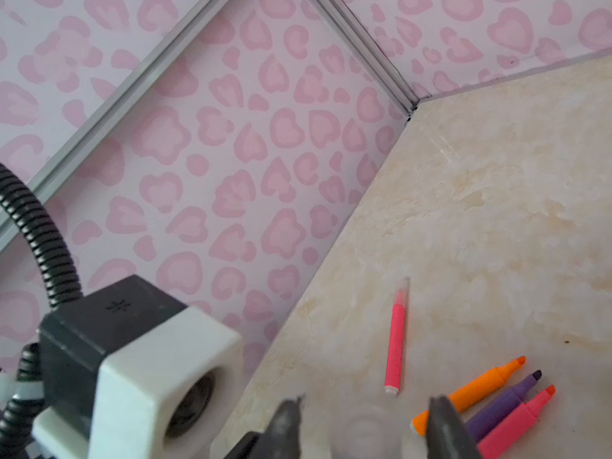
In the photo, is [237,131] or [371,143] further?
[371,143]

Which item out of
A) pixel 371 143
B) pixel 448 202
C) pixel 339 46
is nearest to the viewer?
pixel 448 202

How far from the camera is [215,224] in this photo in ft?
2.38

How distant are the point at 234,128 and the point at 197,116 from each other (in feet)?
0.21

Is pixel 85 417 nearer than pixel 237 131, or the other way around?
pixel 85 417

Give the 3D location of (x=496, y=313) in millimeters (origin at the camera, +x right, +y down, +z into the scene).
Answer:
(190, 78, 382)

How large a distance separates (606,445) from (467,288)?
186mm

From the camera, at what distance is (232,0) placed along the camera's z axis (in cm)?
69.0

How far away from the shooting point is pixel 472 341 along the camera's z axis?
0.39 m

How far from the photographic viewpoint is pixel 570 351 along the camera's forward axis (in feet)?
1.01

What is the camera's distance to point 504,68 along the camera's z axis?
611 millimetres

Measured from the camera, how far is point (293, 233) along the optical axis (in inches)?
30.81

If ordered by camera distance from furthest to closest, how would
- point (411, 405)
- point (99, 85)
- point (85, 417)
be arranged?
point (99, 85)
point (411, 405)
point (85, 417)

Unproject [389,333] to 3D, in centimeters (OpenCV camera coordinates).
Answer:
(10.3, 11.7, 48.6)

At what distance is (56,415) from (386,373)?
35.8 cm

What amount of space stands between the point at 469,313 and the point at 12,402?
37.5 centimetres

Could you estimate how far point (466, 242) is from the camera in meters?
0.46

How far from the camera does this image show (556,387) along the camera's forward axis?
30.4cm

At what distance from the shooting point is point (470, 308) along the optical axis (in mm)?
410

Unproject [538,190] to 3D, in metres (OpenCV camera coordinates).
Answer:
(0.264, -0.041, 0.420)

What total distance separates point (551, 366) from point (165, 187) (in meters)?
0.59

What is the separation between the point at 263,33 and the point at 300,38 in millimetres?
72

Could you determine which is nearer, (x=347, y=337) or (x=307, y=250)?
(x=347, y=337)
